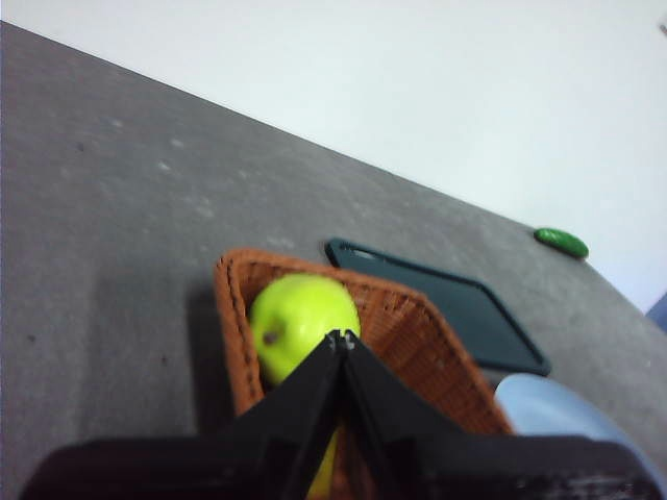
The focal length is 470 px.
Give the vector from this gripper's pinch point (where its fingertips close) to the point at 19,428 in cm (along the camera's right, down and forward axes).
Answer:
(-15.5, 5.5, 10.2)

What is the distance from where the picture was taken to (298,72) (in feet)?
2.517

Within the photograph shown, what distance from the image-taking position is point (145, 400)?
10.70 inches

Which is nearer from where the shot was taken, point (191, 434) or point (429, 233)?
point (191, 434)

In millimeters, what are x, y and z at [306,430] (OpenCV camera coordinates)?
(-6, 31, 81)

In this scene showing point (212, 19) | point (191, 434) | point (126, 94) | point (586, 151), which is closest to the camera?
point (191, 434)

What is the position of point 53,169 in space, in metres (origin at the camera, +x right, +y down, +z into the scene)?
(-0.246, -0.070, 0.407)

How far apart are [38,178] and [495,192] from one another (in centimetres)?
87.8

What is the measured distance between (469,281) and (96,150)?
0.478 m

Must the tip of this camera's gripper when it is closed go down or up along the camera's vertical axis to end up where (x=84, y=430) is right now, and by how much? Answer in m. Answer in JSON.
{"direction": "down", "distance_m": 0.062}

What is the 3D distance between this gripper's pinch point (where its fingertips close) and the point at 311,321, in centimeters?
15.4

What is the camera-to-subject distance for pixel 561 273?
965 millimetres

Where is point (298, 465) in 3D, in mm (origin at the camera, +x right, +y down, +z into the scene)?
(-7, 33, 74)

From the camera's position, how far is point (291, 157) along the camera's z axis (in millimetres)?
724

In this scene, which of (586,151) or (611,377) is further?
(586,151)

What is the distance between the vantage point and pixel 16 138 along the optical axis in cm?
41.4

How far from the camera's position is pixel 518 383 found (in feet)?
1.604

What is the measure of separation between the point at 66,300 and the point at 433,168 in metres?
0.778

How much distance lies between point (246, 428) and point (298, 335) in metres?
0.191

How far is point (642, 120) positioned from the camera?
1008 millimetres

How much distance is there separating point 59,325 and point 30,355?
28mm

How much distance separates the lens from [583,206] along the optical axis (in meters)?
1.119

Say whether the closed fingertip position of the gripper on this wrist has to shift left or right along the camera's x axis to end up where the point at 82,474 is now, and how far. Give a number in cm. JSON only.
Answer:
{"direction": "left", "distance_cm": 2.9}

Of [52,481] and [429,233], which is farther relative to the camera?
[429,233]

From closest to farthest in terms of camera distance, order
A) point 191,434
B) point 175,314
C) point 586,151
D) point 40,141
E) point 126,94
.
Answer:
point 191,434 → point 175,314 → point 40,141 → point 126,94 → point 586,151

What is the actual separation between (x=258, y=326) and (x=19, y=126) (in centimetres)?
32.9

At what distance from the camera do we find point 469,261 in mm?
742
